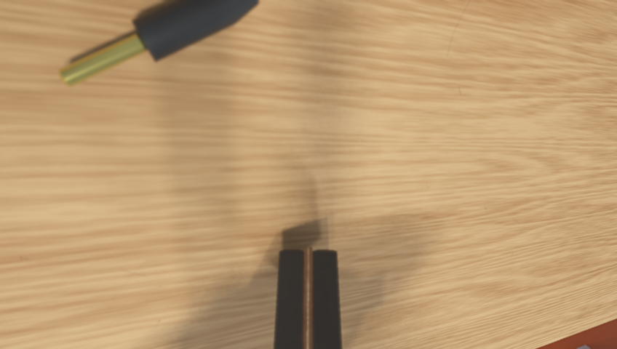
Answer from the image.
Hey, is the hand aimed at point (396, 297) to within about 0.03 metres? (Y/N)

N

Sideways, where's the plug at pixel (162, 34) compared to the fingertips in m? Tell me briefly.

Approximately 0.030 metres to the left.

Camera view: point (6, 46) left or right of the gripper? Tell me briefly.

Left, I think.

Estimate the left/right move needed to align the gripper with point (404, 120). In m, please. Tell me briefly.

Just about 0.032 metres to the right.

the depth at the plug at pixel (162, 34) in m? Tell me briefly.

0.084 metres or so.

